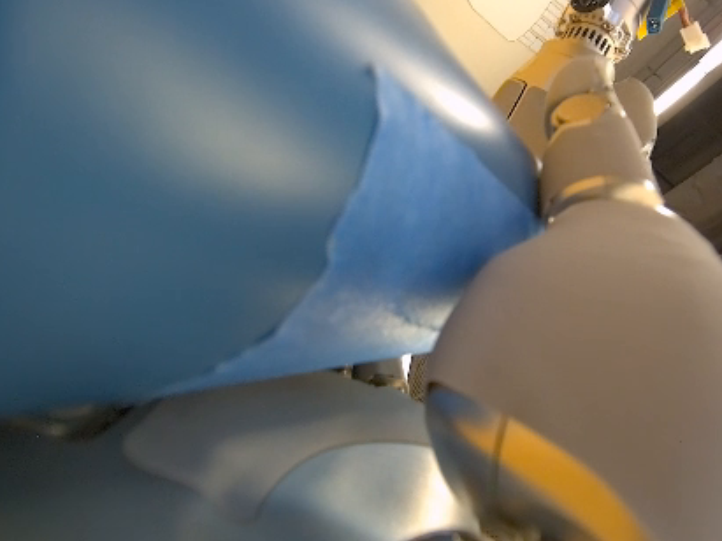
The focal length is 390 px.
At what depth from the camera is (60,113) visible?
0.170 feet

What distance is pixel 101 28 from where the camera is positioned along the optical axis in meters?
0.052

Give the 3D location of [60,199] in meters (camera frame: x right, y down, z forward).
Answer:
(-0.038, -0.008, 0.054)

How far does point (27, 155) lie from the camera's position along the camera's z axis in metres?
0.052

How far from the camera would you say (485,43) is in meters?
3.695

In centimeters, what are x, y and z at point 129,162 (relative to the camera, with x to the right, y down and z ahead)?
(-3.1, -1.3, 5.6)

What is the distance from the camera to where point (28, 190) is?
0.053 metres

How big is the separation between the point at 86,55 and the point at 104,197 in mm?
16

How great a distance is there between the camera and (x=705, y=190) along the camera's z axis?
2.259 m

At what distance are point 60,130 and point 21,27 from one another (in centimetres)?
1.1

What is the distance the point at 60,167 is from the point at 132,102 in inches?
0.46

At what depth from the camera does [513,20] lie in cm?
342.6

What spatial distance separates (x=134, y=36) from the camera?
0.175 ft

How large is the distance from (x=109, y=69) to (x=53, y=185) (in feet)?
0.050

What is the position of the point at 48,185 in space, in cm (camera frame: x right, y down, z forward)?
(-3.9, -1.0, 5.3)

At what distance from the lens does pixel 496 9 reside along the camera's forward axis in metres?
3.396
